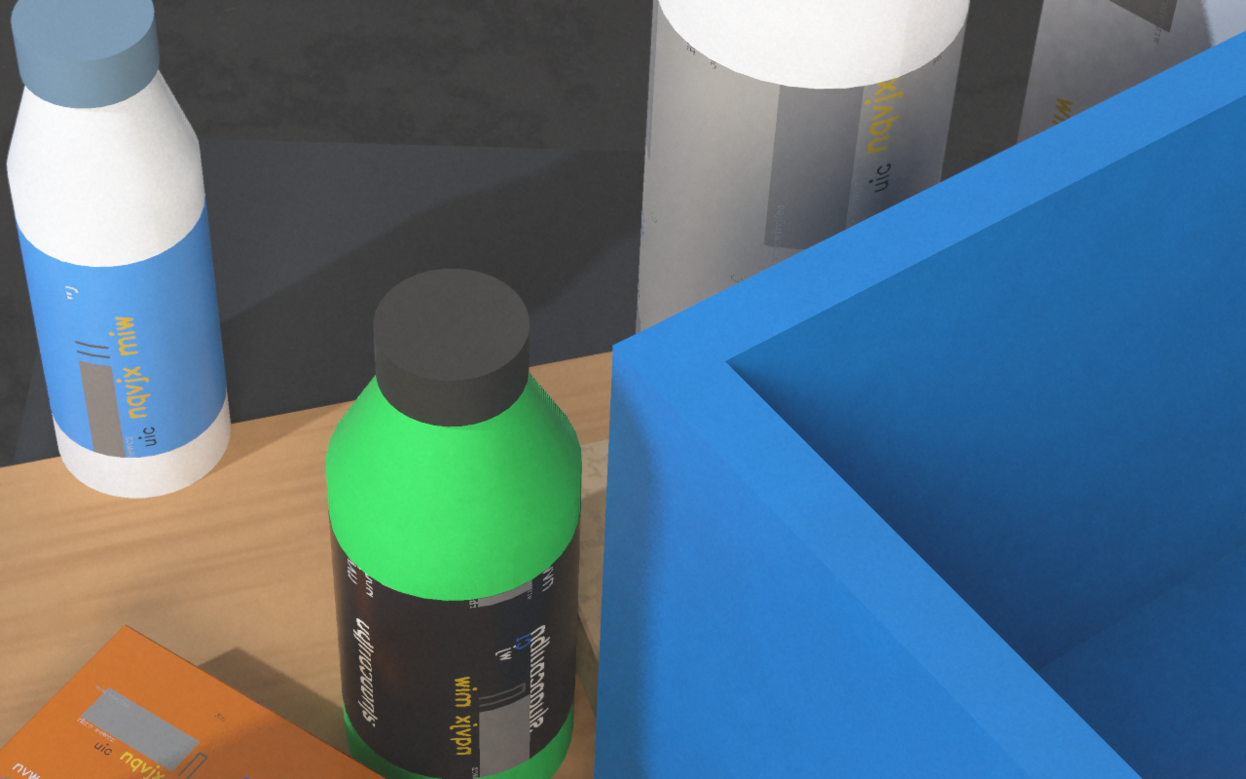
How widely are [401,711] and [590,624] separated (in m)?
0.055

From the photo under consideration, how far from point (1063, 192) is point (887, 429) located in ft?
0.183

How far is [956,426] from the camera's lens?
0.518 meters

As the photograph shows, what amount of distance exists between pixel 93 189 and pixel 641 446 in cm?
17.3

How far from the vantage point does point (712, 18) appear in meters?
0.560

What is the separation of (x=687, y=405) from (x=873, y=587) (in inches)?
1.88

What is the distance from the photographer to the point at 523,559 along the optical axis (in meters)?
0.530

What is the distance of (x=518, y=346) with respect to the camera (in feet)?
1.666

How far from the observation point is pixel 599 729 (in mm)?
536

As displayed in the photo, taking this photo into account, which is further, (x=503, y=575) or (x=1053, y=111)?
(x=1053, y=111)

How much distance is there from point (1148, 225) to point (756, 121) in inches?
3.80

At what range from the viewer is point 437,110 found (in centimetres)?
178.8

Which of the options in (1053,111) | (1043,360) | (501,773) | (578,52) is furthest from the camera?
(578,52)

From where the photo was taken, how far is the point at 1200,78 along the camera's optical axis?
1.664ft

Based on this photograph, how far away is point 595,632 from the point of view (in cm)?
59.7

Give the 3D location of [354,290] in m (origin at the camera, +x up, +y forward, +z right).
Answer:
(0.026, 0.703, -0.071)

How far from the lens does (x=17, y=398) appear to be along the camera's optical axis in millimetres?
1600

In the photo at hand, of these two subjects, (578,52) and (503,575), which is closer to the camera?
(503,575)

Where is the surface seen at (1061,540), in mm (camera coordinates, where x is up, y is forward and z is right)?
(-33, 581, 96)

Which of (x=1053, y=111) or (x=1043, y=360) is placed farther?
(x=1053, y=111)

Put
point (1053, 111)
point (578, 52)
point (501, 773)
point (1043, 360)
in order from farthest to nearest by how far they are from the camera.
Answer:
point (578, 52)
point (1053, 111)
point (501, 773)
point (1043, 360)

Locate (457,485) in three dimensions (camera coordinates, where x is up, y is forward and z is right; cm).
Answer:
(-1.9, 51.8, -3.2)

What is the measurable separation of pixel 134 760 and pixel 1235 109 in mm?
263
